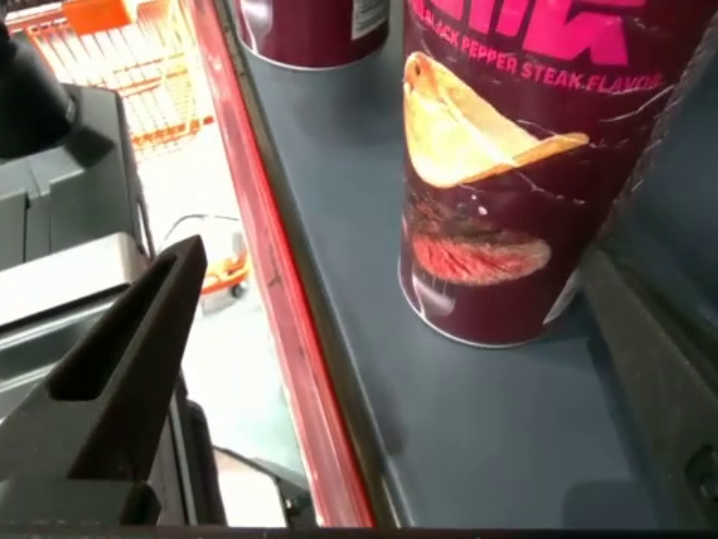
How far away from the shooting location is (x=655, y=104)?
0.093 metres

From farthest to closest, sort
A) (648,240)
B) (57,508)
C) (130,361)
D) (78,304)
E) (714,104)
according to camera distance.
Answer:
(78,304)
(714,104)
(648,240)
(130,361)
(57,508)

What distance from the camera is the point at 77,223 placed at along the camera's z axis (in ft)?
1.275

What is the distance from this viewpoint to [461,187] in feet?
0.396

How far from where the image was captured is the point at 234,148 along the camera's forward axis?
0.249 metres

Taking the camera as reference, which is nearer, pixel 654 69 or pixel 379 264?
pixel 654 69

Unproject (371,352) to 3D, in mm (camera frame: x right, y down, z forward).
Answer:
(5, 31, 183)

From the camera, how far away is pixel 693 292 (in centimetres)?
18.8

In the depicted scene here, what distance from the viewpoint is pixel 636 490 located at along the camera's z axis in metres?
0.152

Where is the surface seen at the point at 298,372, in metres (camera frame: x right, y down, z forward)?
(-0.023, 0.039, 0.188)

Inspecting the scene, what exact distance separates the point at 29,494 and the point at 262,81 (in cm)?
25.4

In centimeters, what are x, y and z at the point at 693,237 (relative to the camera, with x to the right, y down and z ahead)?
(13.8, -1.3, 20.0)

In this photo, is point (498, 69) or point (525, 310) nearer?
point (498, 69)

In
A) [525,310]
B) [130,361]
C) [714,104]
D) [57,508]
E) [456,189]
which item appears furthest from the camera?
[714,104]

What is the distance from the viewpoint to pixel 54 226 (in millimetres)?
388

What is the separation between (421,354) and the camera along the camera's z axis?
0.594ft

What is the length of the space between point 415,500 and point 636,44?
0.136 m

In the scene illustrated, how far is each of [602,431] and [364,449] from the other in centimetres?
7.9

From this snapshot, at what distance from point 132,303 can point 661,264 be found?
193mm

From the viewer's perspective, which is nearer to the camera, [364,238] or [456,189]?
[456,189]

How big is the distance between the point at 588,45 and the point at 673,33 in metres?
0.014

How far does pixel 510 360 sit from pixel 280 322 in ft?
0.297

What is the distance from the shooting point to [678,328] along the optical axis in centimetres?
8.9
